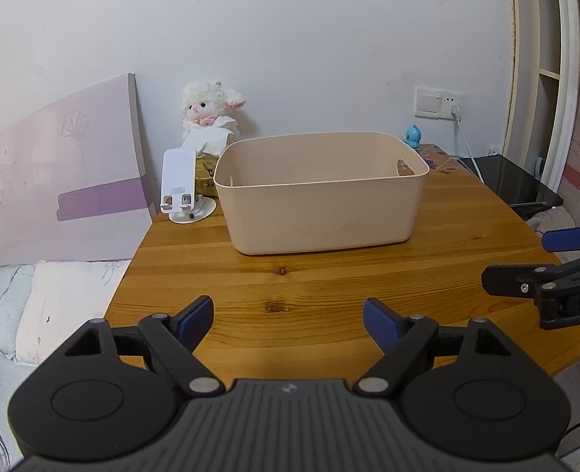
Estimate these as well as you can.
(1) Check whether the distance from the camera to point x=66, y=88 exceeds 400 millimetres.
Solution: yes
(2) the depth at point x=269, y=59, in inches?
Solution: 25.3 inches
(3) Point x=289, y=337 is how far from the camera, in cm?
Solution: 30.2 centimetres
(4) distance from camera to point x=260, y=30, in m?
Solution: 0.593 metres
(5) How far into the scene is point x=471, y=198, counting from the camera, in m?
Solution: 0.516 metres
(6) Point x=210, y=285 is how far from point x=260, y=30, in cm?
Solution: 62.6 centimetres
